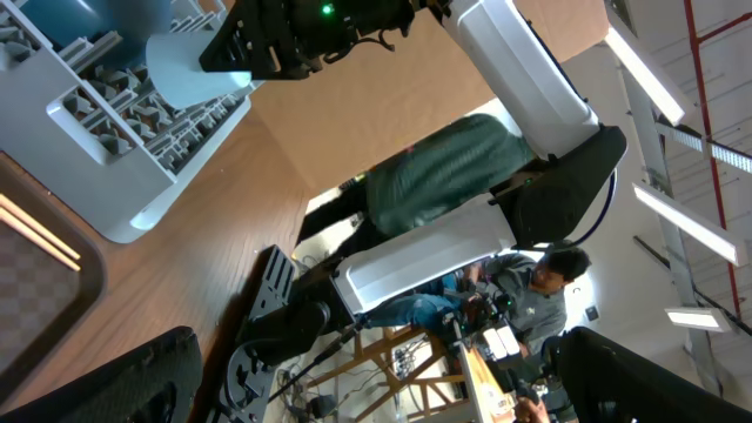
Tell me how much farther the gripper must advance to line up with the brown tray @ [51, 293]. 17.7 cm
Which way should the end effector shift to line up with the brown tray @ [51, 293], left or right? left
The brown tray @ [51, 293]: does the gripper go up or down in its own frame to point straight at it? down
